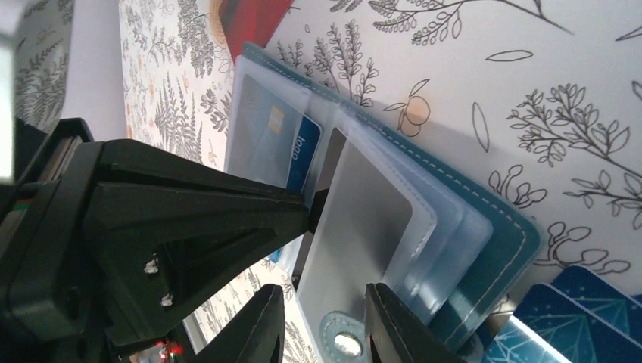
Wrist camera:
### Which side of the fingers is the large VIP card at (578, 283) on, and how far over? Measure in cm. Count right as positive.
5.9

